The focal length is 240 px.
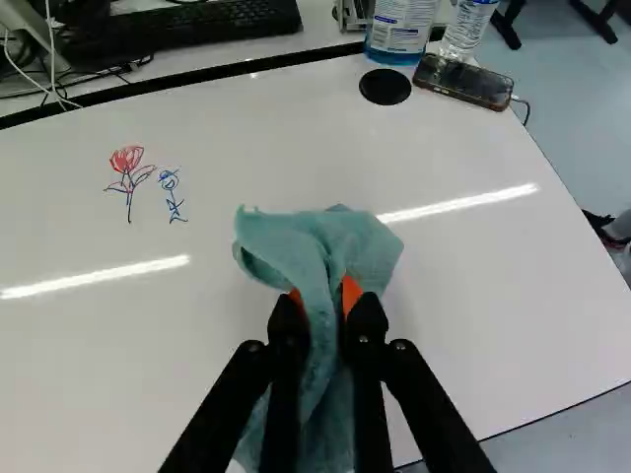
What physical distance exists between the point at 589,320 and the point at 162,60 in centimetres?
77.6

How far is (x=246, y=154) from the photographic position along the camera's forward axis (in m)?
0.363

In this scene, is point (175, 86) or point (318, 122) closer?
point (318, 122)

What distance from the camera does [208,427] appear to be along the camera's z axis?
0.287 ft

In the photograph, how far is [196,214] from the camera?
327 mm

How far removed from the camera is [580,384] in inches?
9.71

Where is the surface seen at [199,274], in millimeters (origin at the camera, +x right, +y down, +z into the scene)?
(-157, 37, 297)

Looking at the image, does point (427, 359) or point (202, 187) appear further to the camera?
point (202, 187)

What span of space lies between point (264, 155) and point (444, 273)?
0.305 meters

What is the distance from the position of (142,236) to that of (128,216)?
0.041 metres

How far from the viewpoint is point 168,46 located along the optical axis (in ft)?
1.430

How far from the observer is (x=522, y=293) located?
283 mm

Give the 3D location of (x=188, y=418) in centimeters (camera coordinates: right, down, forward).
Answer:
(-14.1, 18.1, 24.2)

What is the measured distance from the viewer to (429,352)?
0.262 m

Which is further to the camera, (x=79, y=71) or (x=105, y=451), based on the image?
(x=79, y=71)

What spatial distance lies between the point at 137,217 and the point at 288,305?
0.326 metres

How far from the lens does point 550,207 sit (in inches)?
12.75
